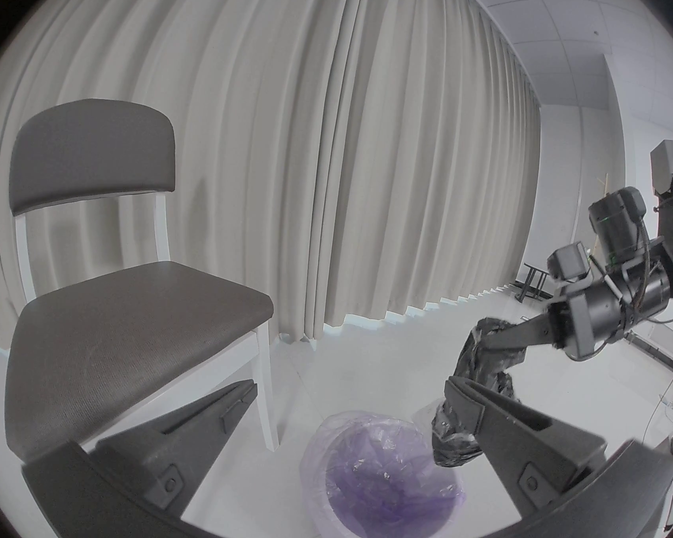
Please estimate how far the point at (327,434) lies from the point at (492,251). I need it in inches. Roughly is fine. Return JSON.
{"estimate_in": 84}
which one closer to camera, the point at (492,251) or the point at (423,164)? Return JSON.
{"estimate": "point at (423,164)"}
Is it the case that the point at (185,338) lies farther from the camera than the point at (456,197)? Return JSON.
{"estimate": false}
Which sits in front relative to the camera, the point at (331,194) or the point at (327,434)? Return JSON.
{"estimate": "point at (327,434)"}
Tell me the distance from the camera to the point at (278,353). I need it in inches. Roughly is fine. Return JSON.
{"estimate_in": 31}
Compute the norm of the vector from the point at (331,194) to the point at (456,197). I need it in inches. Roughly is fine. Return JSON.
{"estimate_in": 37}
